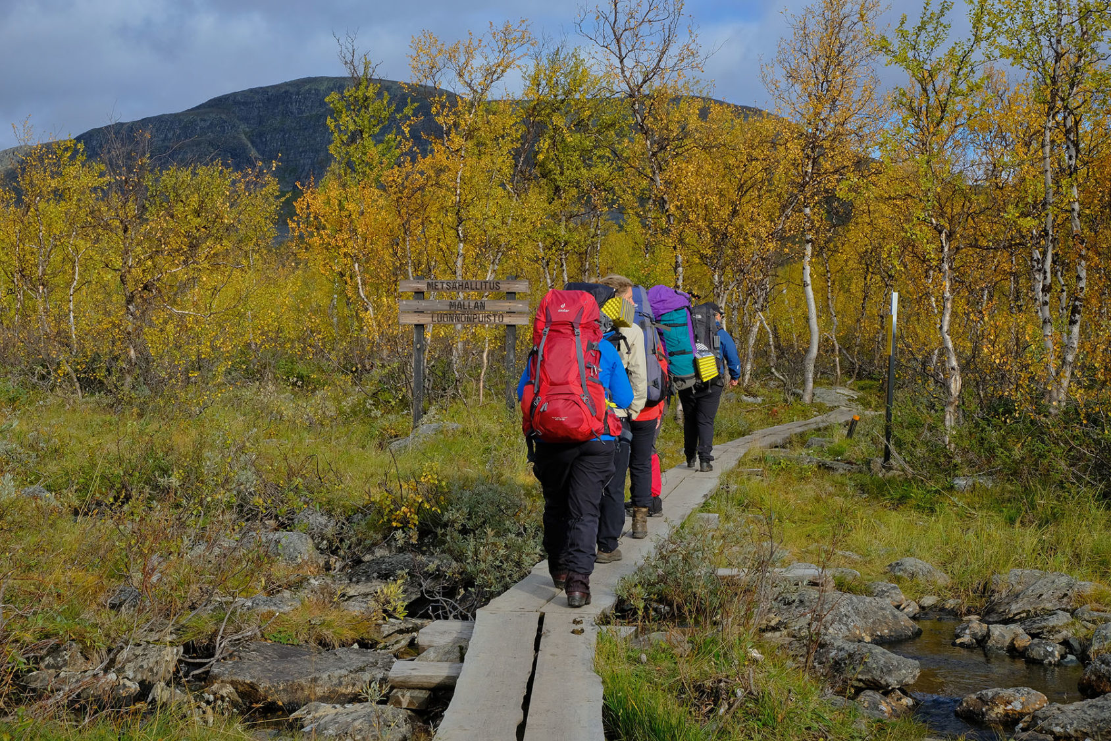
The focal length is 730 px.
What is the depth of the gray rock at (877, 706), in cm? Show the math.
Opposite edges: (864, 690), (893, 719)
Real span ≈ 26.8 cm
Span in the image = √((893 − 864)² + (719 − 690)²) = 41 px
Distance = focal length × real span ÷ span in the image = 730 × 26.8 ÷ 41 = 477.2 cm
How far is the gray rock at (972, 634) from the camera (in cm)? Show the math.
Opposite edges: (954, 633), (987, 633)
Real span ≈ 28.8 cm
Span in the image = 987 − 954 = 33 px
Distance = focal length × real span ÷ span in the image = 730 × 28.8 ÷ 33 = 637.1 cm
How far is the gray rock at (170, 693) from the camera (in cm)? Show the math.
Opposite edges: (152, 686), (188, 702)
Real span ≈ 23.5 cm
Span in the image = √((188 − 152)² + (702 − 686)²) = 39 px
Distance = focal length × real span ÷ span in the image = 730 × 23.5 ÷ 39 = 439.9 cm
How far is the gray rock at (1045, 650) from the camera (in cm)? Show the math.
Opposite edges: (1027, 646), (1064, 654)
Real span ≈ 30.1 cm
Span in the image = √((1064 − 1027)² + (654 − 646)²) = 38 px
Distance = focal length × real span ÷ span in the image = 730 × 30.1 ÷ 38 = 578.2 cm
